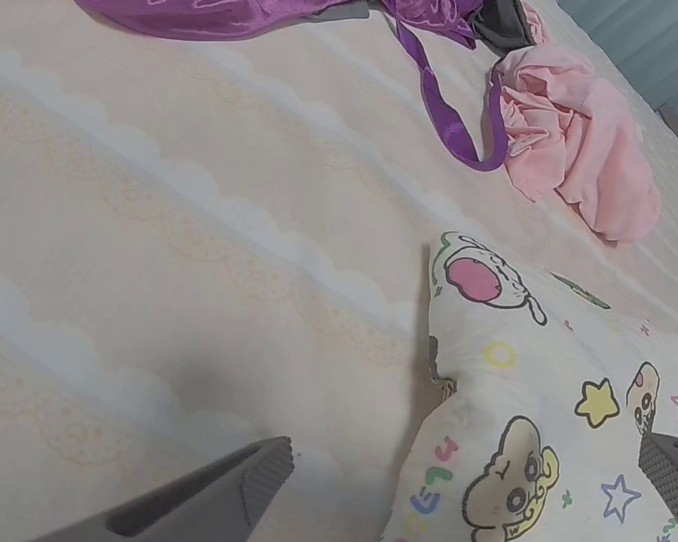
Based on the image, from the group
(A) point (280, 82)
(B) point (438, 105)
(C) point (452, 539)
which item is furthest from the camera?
(B) point (438, 105)

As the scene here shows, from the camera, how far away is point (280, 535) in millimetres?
113

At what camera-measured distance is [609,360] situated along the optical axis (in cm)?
14.3

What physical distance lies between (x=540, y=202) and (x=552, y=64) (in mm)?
143

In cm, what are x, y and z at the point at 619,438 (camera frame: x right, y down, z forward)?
(12.3, 8.1, 12.9)

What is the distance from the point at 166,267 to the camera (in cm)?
13.8

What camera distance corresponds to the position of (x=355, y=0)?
26.1 cm

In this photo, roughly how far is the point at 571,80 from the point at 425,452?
337 mm

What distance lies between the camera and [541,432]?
0.113 metres

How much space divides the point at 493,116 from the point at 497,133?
0.078 feet

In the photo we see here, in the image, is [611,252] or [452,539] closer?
[452,539]

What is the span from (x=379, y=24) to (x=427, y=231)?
19.6cm

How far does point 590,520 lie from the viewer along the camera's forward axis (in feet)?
0.365

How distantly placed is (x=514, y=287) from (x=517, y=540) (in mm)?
102

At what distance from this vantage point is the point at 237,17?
0.188m

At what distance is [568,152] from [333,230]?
22.3 centimetres

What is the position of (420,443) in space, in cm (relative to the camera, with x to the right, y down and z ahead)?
(2.7, 6.4, 12.9)

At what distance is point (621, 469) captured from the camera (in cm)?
12.5

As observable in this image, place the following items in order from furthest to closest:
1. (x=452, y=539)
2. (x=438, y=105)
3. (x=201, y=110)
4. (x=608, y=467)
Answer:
1. (x=438, y=105)
2. (x=201, y=110)
3. (x=608, y=467)
4. (x=452, y=539)

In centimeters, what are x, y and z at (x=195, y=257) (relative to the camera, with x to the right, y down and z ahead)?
(-5.4, -0.5, 14.4)

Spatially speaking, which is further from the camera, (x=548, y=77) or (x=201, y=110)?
(x=548, y=77)

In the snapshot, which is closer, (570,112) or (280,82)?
(280,82)

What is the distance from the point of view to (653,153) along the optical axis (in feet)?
1.982
